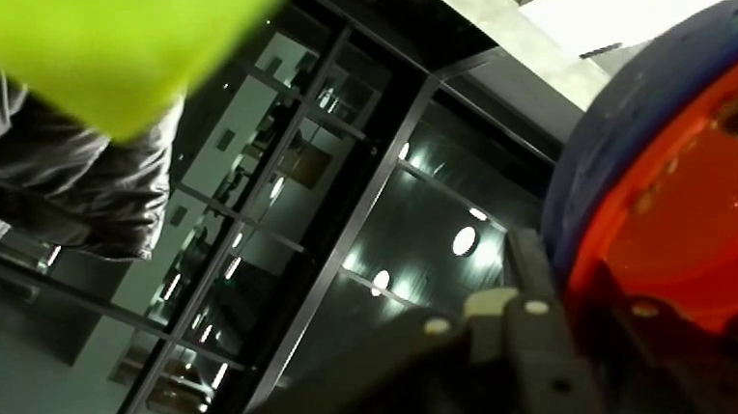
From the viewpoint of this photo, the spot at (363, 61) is 4.90 m away.
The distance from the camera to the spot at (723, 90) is 0.12 m.
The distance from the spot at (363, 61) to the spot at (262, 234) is 1.37 m.
